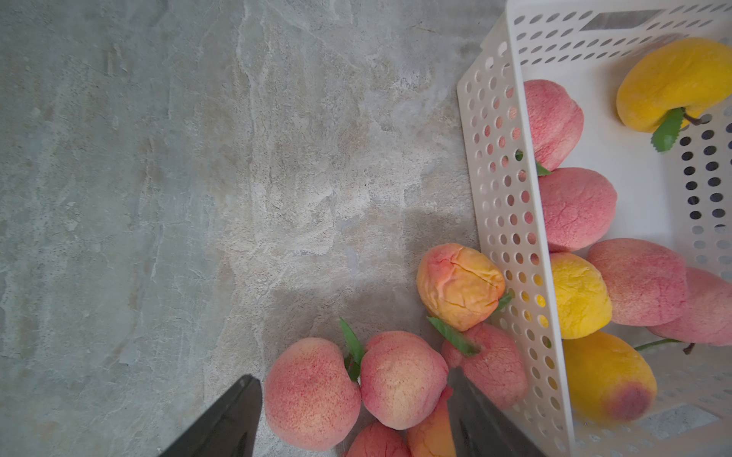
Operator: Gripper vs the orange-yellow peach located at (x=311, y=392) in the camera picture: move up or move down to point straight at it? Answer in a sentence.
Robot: Going by the hand-eye camera, the hand must shift toward the orange-yellow peach located at (x=311, y=392) down.
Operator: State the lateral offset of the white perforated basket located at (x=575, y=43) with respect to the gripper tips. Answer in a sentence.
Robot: Laterally, the white perforated basket located at (x=575, y=43) lies away from the gripper tips by 196 millimeters to the right.
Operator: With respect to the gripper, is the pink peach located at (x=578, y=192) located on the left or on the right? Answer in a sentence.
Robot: The pink peach located at (x=578, y=192) lies to the gripper's right.
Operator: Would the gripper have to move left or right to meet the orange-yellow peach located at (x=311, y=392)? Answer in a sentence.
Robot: In the photo, the orange-yellow peach located at (x=311, y=392) is found to the left of the gripper.
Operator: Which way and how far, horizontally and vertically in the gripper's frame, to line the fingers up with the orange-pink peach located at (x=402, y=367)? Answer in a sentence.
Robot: The alignment correction needed for the orange-pink peach located at (x=402, y=367) in gripper coordinates is 32 millimeters to the right and 69 millimeters down.
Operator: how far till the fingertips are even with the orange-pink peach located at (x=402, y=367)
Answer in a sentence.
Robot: Along the tool axis, the orange-pink peach located at (x=402, y=367) sits beyond the tool tip by 59 millimeters.
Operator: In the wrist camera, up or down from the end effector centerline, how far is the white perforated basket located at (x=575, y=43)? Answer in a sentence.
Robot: Seen from the wrist camera, the white perforated basket located at (x=575, y=43) sits off the gripper axis vertically, at 130 millimeters up.
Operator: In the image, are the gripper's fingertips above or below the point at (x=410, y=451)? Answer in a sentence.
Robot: In the image, the gripper's fingertips are above the point at (x=410, y=451).
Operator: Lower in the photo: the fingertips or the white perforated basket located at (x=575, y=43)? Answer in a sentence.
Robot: The fingertips are lower in the photo.
